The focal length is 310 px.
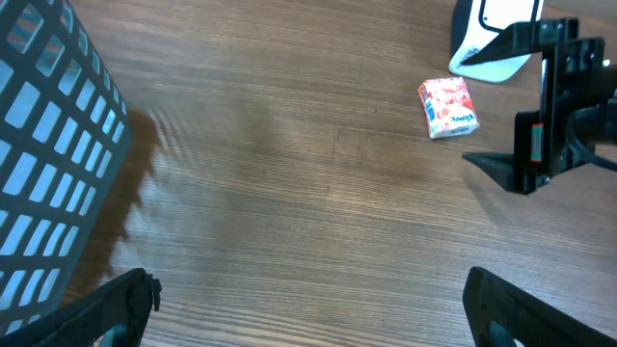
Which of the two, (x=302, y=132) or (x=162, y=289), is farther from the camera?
(x=302, y=132)

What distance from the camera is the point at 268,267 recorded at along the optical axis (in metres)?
0.33

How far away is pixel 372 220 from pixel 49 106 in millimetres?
302

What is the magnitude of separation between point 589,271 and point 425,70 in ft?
1.04

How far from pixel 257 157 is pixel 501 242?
304 millimetres

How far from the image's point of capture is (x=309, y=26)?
42.8 centimetres

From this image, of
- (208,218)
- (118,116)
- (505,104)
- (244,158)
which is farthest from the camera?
(505,104)

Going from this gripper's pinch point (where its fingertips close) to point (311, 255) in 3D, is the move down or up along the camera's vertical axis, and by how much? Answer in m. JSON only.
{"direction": "down", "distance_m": 0.054}

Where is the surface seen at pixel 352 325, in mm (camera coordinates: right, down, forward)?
(44, 155, 320)

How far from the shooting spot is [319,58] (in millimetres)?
414

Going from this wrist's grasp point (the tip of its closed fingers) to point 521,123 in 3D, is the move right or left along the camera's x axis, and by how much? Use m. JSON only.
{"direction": "right", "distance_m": 0.176}

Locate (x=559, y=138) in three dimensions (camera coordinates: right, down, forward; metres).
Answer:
(0.196, -0.028, 0.242)

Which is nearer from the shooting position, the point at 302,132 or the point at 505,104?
the point at 302,132

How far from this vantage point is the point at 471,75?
1.395ft

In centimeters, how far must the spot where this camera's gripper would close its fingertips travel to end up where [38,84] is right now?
20.6

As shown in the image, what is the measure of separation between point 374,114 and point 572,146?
0.21m

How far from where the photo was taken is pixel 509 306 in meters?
0.07

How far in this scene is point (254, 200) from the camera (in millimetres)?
347

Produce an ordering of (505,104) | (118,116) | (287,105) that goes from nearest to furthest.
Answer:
(118,116) → (287,105) → (505,104)

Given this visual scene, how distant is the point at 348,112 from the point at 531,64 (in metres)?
0.30

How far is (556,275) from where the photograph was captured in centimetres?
36.2

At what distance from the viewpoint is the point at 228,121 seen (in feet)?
1.22

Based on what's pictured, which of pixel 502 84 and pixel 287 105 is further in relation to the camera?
pixel 502 84

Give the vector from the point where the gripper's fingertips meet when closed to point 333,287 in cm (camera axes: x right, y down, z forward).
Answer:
(2.6, 8.5, 23.3)

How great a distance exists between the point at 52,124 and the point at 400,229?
328 millimetres

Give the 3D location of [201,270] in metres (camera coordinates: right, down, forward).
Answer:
(-0.110, 0.098, 0.318)

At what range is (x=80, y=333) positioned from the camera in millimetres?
67
